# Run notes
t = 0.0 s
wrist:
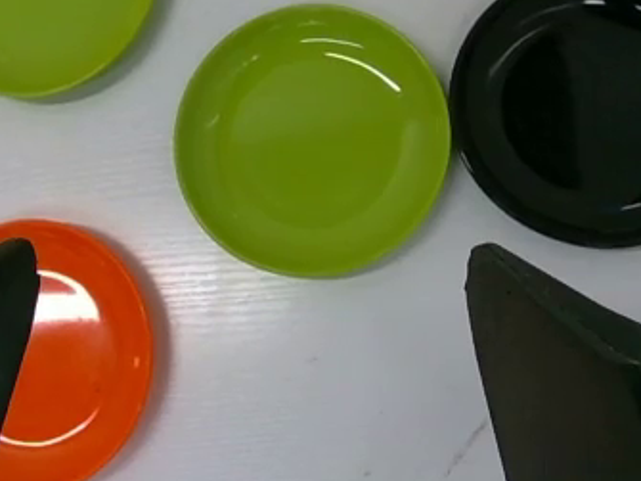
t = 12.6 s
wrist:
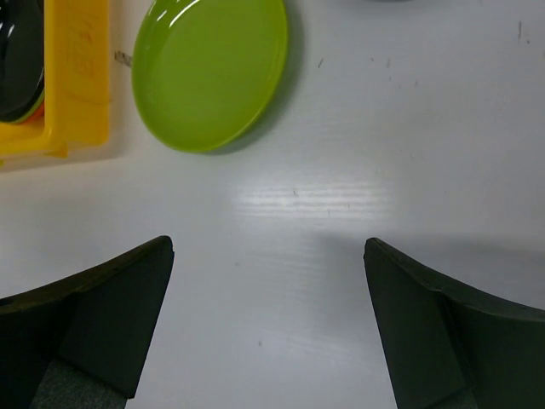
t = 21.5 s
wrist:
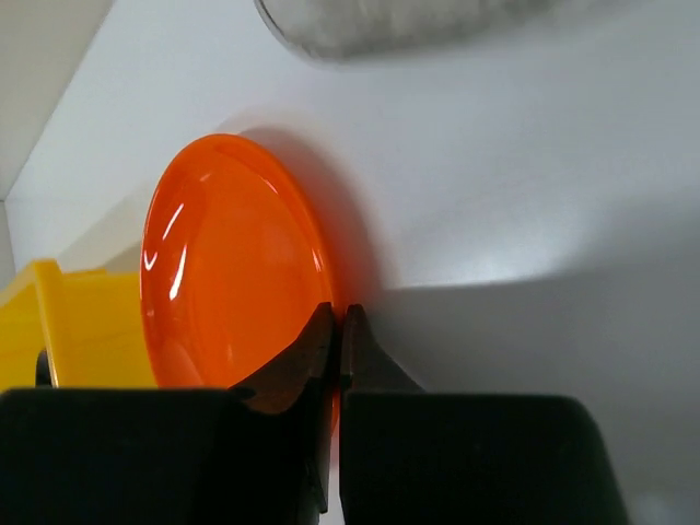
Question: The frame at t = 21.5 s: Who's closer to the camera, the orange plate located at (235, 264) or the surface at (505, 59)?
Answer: surface at (505, 59)

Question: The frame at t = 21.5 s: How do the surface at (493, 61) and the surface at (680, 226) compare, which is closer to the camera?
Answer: surface at (680, 226)

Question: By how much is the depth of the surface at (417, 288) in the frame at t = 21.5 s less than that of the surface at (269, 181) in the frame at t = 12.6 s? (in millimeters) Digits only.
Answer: 122

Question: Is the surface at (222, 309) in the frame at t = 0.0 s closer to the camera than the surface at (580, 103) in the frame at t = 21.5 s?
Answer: No.

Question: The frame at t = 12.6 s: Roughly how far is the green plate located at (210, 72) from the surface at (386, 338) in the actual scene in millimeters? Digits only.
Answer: 237

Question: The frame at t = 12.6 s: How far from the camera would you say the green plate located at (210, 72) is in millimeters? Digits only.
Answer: 272

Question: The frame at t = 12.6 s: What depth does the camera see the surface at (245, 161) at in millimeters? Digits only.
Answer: 260

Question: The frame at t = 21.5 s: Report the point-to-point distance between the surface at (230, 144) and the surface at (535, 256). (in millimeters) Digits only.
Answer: 119

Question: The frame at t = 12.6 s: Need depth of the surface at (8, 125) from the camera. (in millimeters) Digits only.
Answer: 407

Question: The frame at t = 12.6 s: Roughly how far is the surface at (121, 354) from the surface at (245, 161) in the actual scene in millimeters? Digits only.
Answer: 177

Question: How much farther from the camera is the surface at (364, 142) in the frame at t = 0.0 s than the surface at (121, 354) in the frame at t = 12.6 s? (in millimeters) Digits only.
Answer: 311

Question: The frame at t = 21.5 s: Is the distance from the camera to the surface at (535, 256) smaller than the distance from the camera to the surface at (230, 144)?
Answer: Yes.

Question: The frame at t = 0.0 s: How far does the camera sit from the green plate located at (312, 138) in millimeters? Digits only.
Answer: 418

